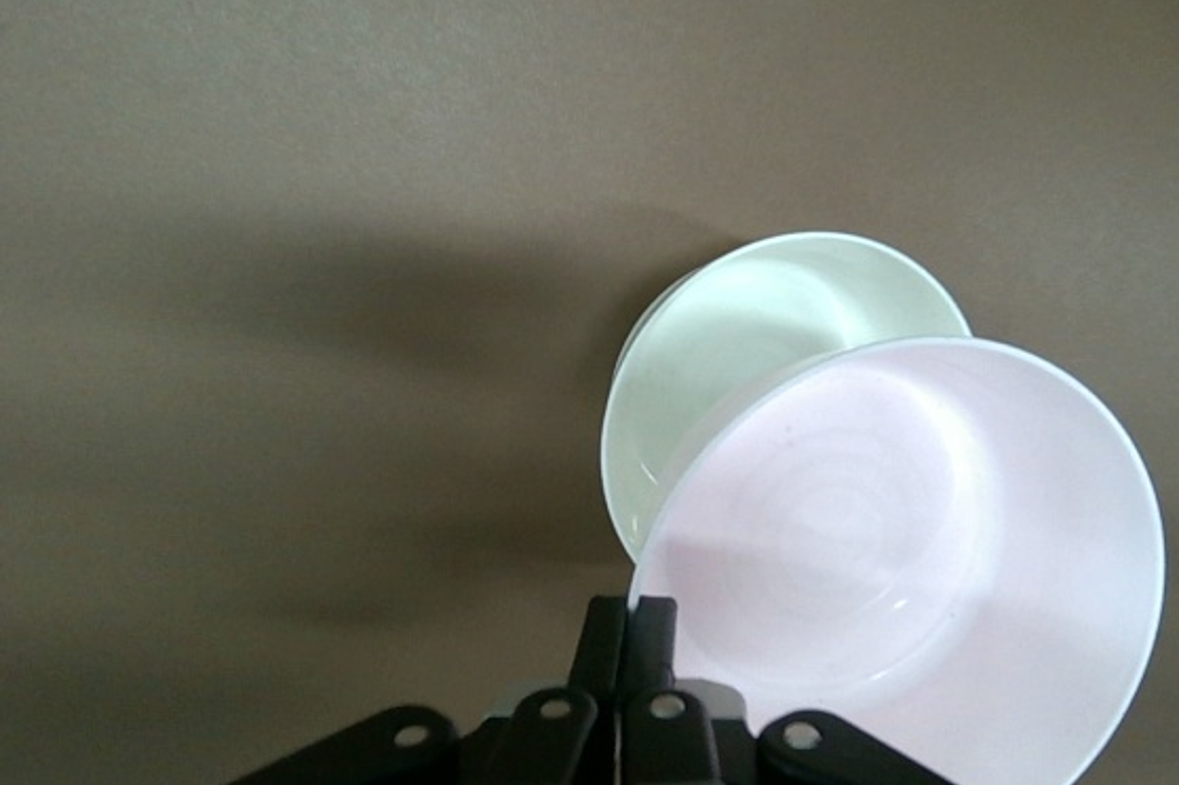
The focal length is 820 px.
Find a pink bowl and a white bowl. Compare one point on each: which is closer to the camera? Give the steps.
Pink bowl: at (931, 560), depth ≈ 20.3 cm
White bowl: at (728, 349), depth ≈ 26.2 cm
Depths: 20.3 < 26.2
Answer: pink bowl
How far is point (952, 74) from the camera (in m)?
0.27
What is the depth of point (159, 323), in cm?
22.2
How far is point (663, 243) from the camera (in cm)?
25.6
